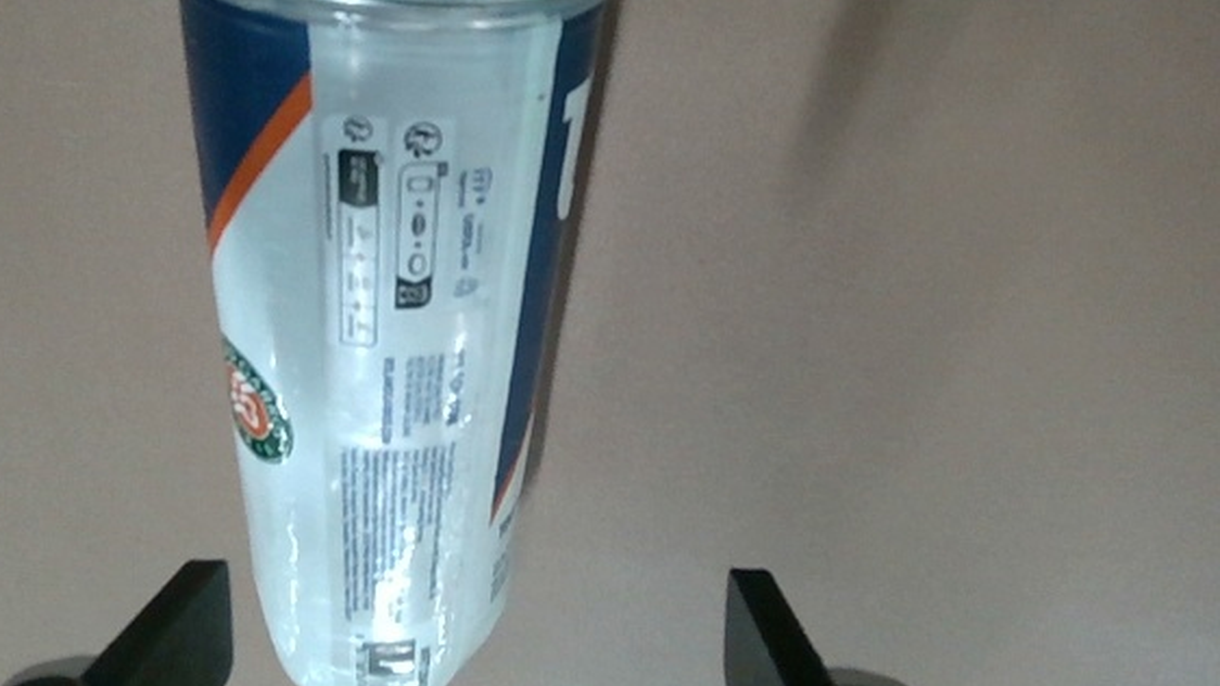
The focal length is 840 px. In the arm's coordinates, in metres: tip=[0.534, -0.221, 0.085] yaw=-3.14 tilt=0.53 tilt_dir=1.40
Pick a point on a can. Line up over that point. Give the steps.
Can: at (391, 18)
Going straight down, the gripper lands at: (501, 485)
Error right in the picture ~ -0.010 m
Error up in the picture ~ 0.110 m
Picture right, in the arm's axes = (cos(yaw), sin(yaw)) = (cos(-3.14), sin(-3.14)) = (-1.000, -0.002)
Picture up, in the arm's axes = (-sin(yaw), cos(yaw)) = (0.002, -1.000)
Move = error right * picture right + error up * picture up = -0.010 * (-1.000, -0.002) + 0.110 * (0.002, -1.000) = (0.010, -0.110) m
Target = tip + move = (0.534, -0.221) + (0.010, -0.110) = (0.544, -0.331) m
Length of the move = sqrt(0.010**2 + (-0.110)**2) = 0.110 m
Already lined up (within 0.02 m)? 0.110 >= 0.02, so no
